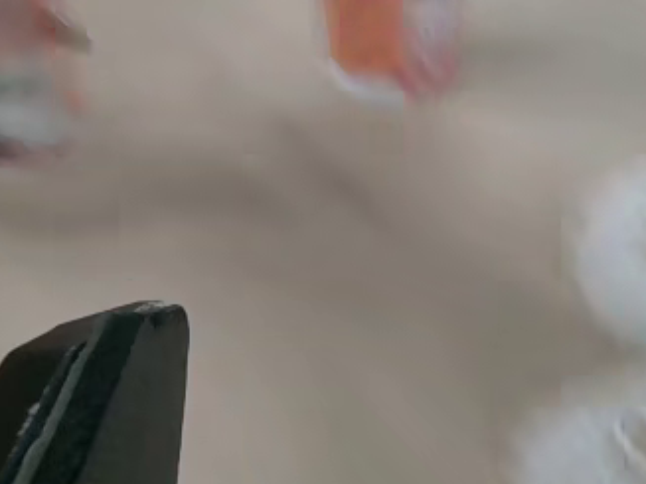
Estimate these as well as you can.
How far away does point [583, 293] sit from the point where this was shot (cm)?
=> 25.4 cm.
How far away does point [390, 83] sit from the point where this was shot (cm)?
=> 37.8 cm.
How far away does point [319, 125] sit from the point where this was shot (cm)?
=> 36.5 cm.
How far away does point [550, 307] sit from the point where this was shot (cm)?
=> 25.3 cm.
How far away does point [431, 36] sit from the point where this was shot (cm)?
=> 36.6 cm.
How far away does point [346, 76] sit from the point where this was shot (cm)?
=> 38.7 cm.
